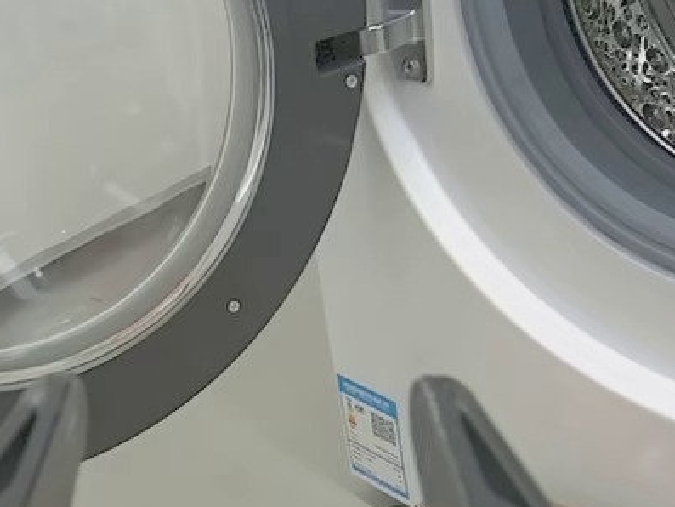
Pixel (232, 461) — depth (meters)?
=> 0.776 meters.
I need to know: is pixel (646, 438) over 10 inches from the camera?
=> Yes.
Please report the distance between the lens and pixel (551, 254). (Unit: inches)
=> 19.6 inches.
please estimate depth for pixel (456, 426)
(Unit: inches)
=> 3.7 inches.
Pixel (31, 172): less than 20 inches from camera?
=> Yes.
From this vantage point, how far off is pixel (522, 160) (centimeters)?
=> 48.6 centimeters.
